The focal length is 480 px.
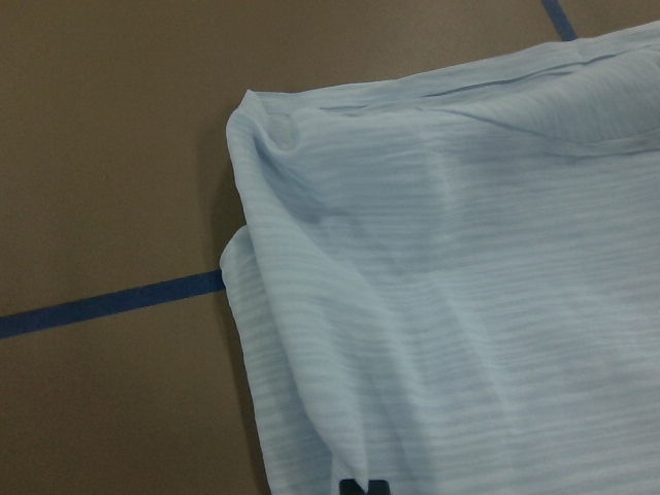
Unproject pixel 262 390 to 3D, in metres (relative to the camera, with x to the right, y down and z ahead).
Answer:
(-0.028, 0.058, 0.200)

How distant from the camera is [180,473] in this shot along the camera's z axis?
19.1 cm

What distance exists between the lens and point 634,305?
21.3 cm

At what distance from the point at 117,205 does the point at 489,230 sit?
0.178 m

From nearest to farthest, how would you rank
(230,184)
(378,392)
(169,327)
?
(378,392) → (169,327) → (230,184)

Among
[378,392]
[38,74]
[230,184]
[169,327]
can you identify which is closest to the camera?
[378,392]

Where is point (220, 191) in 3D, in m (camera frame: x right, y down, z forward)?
(-0.054, -0.029, 0.235)

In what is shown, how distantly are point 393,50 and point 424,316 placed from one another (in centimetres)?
15.3

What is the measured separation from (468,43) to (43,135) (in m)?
0.234

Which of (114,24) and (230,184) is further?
(114,24)

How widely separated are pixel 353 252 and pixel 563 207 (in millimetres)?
103

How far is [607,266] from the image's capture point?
21.9cm

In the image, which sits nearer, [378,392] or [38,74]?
[378,392]

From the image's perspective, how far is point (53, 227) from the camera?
227 mm

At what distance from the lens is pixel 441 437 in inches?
7.39

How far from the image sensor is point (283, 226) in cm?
21.1

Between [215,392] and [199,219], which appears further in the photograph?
[199,219]

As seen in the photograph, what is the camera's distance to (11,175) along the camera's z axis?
0.777 feet

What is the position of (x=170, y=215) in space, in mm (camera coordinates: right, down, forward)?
(-77, -17, 230)

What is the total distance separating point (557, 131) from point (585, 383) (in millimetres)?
120

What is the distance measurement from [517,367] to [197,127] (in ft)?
0.628

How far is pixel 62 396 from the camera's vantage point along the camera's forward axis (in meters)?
0.201

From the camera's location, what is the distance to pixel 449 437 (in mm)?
188
